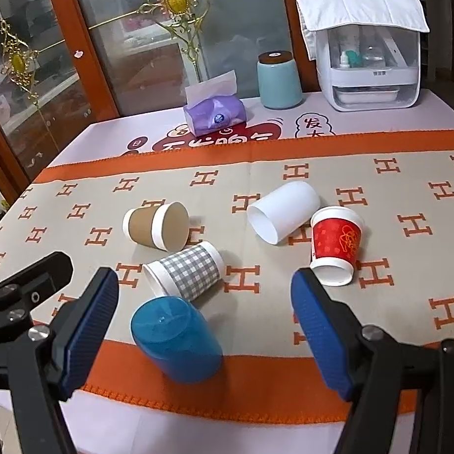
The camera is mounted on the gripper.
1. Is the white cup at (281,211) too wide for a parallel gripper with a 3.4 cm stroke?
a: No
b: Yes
b
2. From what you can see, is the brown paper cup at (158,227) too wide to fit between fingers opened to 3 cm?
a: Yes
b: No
a
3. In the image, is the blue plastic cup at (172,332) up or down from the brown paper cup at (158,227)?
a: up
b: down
b
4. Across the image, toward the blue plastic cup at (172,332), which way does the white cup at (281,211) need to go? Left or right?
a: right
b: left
b
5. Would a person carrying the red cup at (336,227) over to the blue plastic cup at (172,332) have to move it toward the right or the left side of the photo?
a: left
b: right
a
